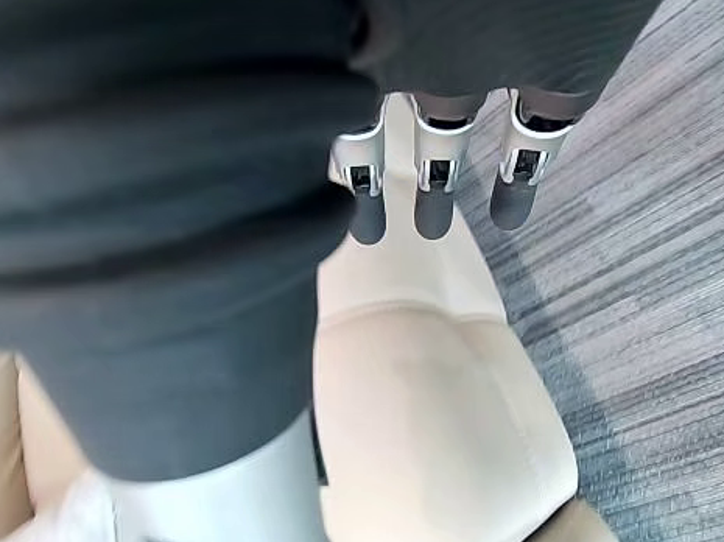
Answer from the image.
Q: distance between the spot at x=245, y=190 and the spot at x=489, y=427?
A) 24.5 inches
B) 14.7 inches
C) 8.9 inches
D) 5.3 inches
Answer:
B) 14.7 inches
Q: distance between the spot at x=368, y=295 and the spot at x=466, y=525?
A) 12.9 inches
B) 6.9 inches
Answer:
B) 6.9 inches
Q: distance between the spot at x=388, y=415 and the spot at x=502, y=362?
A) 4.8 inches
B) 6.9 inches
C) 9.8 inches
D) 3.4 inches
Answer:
B) 6.9 inches
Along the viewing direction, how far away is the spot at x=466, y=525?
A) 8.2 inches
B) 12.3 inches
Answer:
B) 12.3 inches
